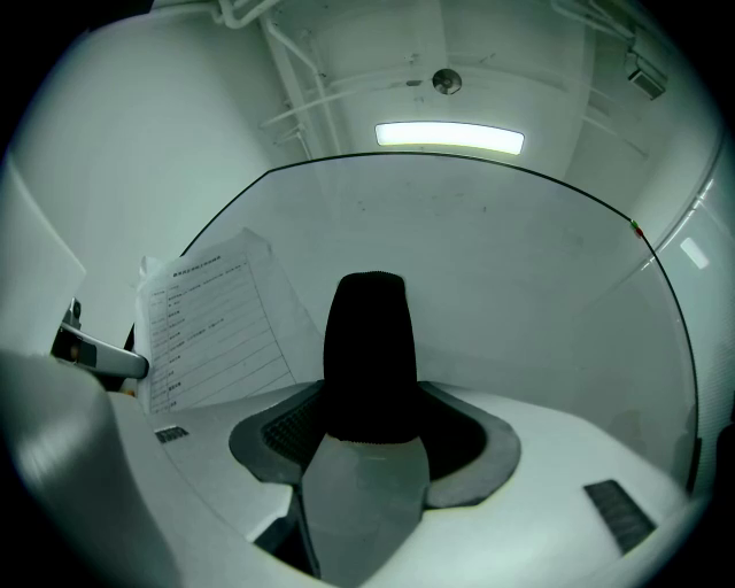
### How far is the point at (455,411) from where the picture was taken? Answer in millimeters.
That's 60 mm.

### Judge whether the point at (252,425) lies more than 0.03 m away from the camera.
Yes.

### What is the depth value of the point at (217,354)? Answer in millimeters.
The point at (217,354) sits about 106 mm away.

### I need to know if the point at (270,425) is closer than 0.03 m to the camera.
No.

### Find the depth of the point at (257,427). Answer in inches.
1.8 in, roughly.

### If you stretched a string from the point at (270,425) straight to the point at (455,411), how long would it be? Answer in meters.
Around 0.074 m.

